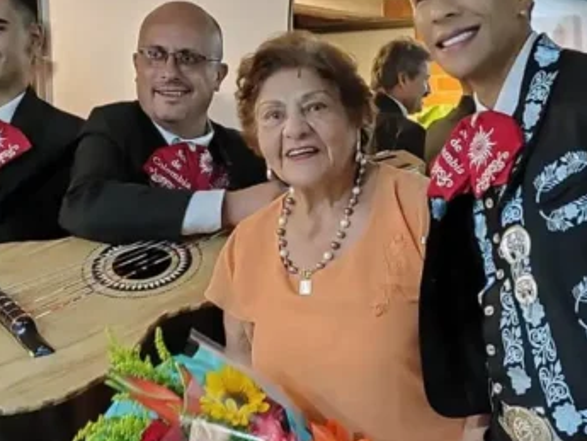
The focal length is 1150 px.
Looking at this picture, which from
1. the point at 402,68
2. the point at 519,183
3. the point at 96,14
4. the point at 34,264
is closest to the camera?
the point at 519,183

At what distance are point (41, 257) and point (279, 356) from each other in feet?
2.86

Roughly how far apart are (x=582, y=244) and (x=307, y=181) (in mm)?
503

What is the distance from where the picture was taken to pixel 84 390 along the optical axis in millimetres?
1988

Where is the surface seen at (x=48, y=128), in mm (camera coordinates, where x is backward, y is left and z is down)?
(-2689, 544, -206)

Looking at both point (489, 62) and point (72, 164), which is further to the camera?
point (72, 164)

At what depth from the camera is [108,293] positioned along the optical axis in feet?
7.48

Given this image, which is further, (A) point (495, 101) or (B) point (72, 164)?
(B) point (72, 164)

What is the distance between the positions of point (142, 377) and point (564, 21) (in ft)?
4.90

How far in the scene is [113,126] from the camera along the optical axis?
8.21ft

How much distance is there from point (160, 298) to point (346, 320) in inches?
22.2

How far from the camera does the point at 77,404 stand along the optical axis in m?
1.99

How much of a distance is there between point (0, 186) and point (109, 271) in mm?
413

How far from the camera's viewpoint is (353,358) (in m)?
1.72

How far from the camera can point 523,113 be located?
61.1 inches

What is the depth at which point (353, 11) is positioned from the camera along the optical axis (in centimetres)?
312

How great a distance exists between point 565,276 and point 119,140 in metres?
1.26

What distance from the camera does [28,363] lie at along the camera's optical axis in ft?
6.87

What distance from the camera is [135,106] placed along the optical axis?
256 centimetres

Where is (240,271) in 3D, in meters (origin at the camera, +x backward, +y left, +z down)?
(-1.90, 0.08, 0.08)

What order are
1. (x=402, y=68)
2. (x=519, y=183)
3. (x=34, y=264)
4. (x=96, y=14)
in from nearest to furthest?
(x=519, y=183) < (x=34, y=264) < (x=402, y=68) < (x=96, y=14)

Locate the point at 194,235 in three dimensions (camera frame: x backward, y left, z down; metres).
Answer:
(-2.35, 0.19, 0.03)
